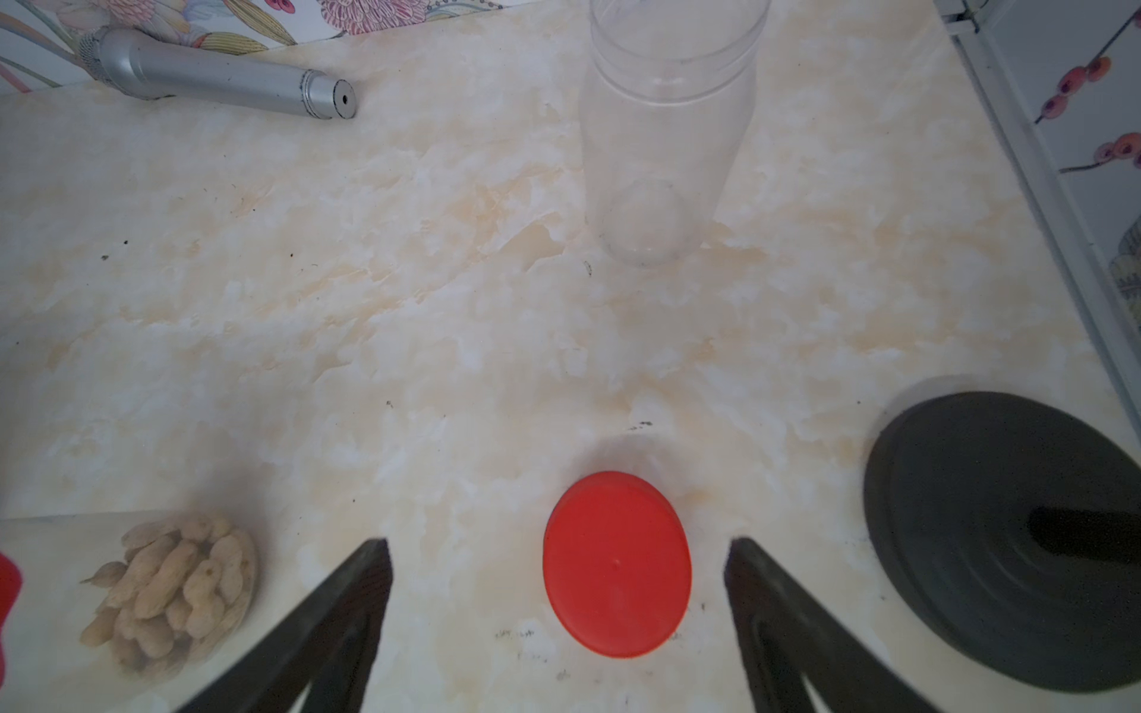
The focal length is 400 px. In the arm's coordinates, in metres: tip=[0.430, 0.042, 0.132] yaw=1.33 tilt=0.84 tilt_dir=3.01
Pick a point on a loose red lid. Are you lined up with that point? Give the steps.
Loose red lid: at (616, 565)
Spot straight below the gripper: (584, 539)
Gap right in the image ≈ 0.015 m
Gap up in the image ≈ -0.010 m
Image right, in the arm's axes = (cos(yaw), sin(yaw)) = (cos(1.33), sin(1.33)) = (0.238, 0.971)
Image up, in the arm's axes = (-sin(yaw), cos(yaw)) = (-0.971, 0.238)
Move = gap right × image right + gap up × image up = 0.015 × (0.238, 0.971) + (-0.010) × (-0.971, 0.238) = (0.013, 0.012) m
Target = tip + move = (0.430, 0.042) + (0.013, 0.012) = (0.443, 0.054) m
Length of the move = √(0.013² + 0.012²) = 0.018 m
Lined up (within 0.02 m)? 0.018 < 0.02, so yes
